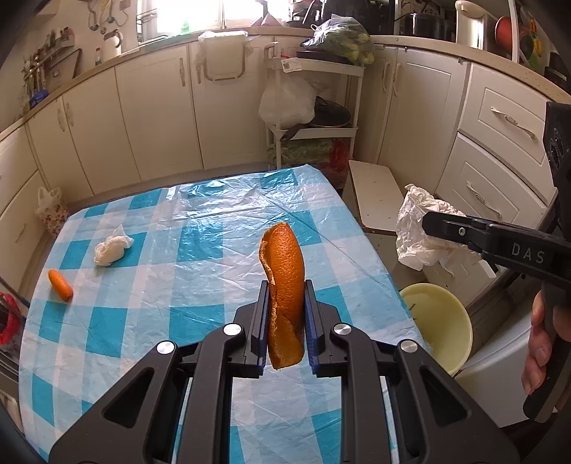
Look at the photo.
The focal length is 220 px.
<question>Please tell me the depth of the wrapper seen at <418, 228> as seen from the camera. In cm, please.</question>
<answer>Around 15.1 centimetres.</answer>
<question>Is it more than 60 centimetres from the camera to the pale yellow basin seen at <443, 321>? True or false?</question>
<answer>False.</answer>
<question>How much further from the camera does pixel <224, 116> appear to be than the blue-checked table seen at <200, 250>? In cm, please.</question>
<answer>Around 64.2 centimetres.</answer>
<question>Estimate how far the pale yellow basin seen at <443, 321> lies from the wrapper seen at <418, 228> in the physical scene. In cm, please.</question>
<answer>Around 42.3 centimetres.</answer>
